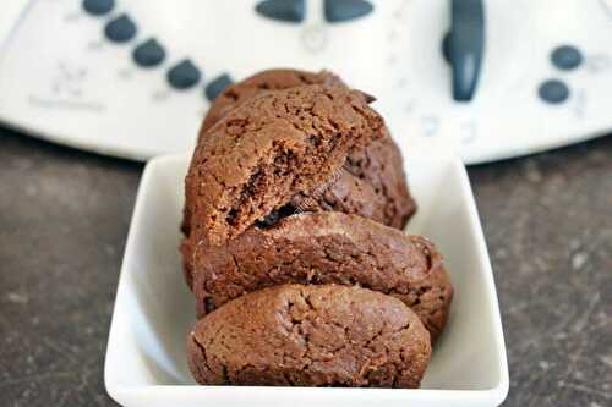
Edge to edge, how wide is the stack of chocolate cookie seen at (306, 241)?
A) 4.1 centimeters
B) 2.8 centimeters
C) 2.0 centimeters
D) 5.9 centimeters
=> D
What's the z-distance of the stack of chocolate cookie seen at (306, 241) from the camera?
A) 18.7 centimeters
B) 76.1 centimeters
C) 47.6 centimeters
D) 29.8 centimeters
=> D
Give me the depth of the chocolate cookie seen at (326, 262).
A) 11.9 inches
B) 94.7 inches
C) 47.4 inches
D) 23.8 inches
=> A
